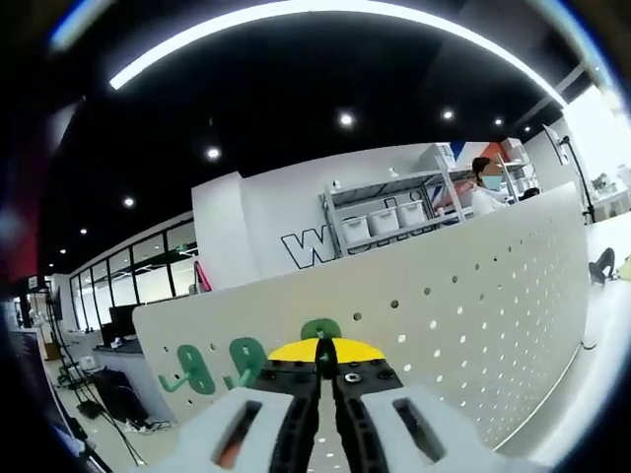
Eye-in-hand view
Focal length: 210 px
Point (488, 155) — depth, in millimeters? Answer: 2903 millimeters.
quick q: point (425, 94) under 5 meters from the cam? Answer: Yes.
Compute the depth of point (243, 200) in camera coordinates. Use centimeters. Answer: 244.0 centimeters.
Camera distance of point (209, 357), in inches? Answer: 4.6 inches.
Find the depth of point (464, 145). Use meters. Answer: 2.906 meters.
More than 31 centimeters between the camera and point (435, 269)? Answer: No.
